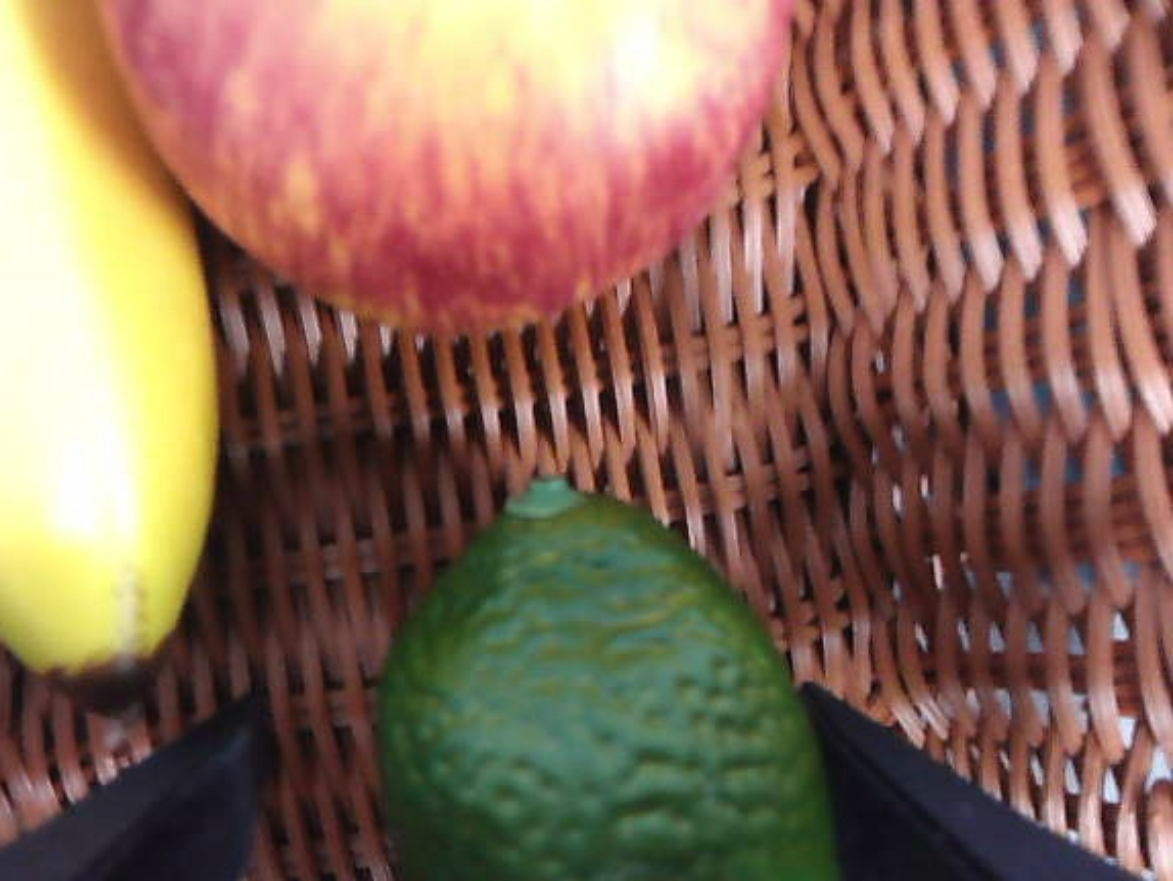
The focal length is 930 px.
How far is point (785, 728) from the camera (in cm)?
9.9
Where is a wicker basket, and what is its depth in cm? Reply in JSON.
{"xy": [1010, 409], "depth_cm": 11.9}
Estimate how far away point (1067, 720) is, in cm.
12.1
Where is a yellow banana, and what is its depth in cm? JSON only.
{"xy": [31, 368], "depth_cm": 9.9}
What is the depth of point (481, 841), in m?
0.093
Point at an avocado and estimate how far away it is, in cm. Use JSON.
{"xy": [601, 759], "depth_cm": 9.2}
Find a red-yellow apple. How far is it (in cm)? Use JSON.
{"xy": [460, 144], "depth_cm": 8.1}
